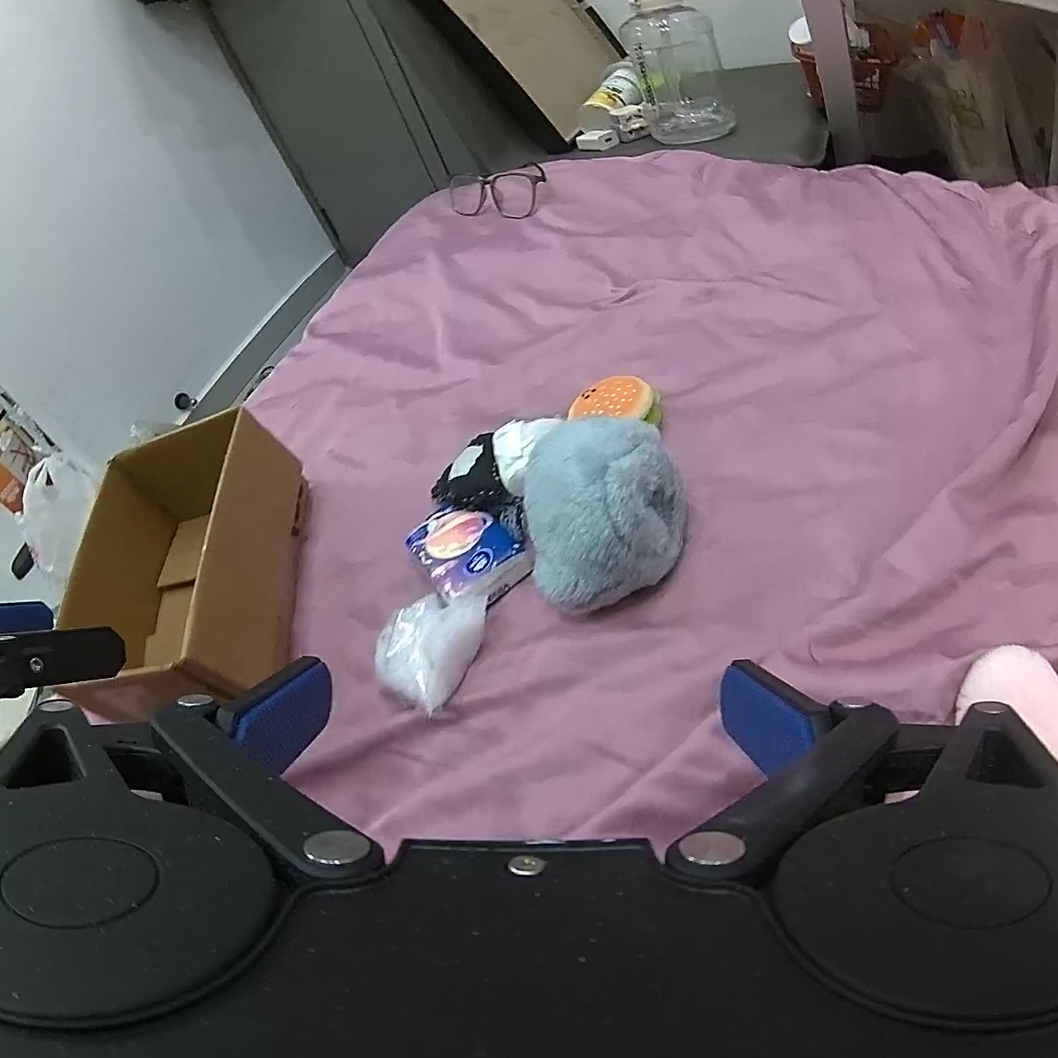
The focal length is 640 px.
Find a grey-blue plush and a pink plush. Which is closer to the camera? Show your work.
Grey-blue plush: at (604, 491), depth ≈ 28.5 cm
Pink plush: at (1019, 677), depth ≈ 20.4 cm
Comparison: 20.4 < 28.5
Answer: pink plush
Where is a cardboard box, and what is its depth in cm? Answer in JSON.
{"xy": [157, 537], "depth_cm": 48.1}
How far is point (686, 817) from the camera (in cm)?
24.4
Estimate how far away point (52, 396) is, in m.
1.14
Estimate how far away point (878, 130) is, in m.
0.74
